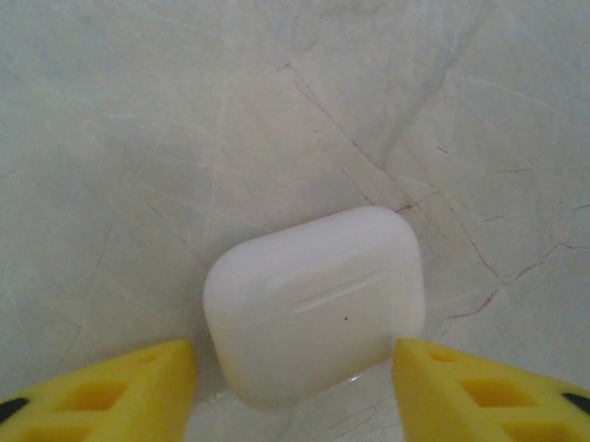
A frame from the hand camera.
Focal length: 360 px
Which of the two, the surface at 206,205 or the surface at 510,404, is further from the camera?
The surface at 206,205
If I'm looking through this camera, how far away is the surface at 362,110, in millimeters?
~109 mm
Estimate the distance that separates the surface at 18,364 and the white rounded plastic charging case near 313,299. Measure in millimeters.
~68 mm
